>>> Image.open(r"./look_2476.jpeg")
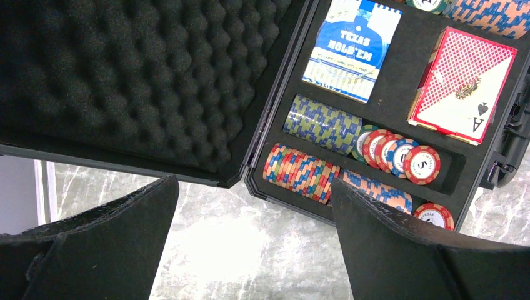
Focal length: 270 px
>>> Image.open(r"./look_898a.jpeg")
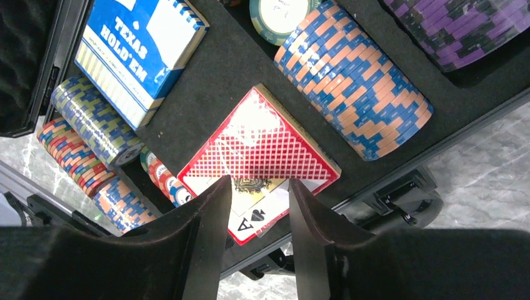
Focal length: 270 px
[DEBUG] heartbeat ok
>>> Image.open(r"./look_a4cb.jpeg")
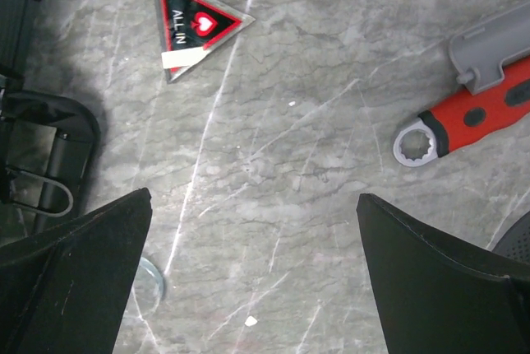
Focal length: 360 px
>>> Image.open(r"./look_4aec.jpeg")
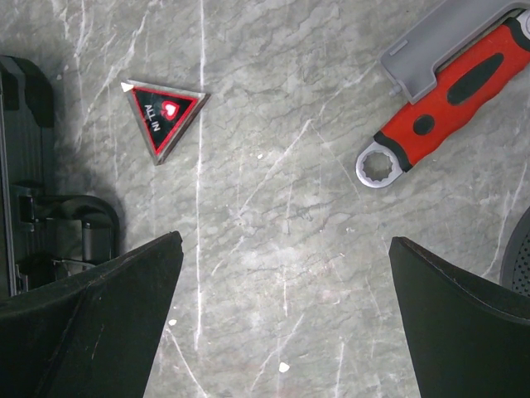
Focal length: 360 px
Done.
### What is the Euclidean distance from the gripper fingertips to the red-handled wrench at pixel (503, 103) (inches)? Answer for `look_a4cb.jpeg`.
7.2

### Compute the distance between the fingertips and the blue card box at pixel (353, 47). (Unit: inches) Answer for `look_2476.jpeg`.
7.0

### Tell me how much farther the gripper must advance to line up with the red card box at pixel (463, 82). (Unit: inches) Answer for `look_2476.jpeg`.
4.8

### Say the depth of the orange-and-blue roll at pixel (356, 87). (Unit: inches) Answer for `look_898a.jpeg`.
4.4

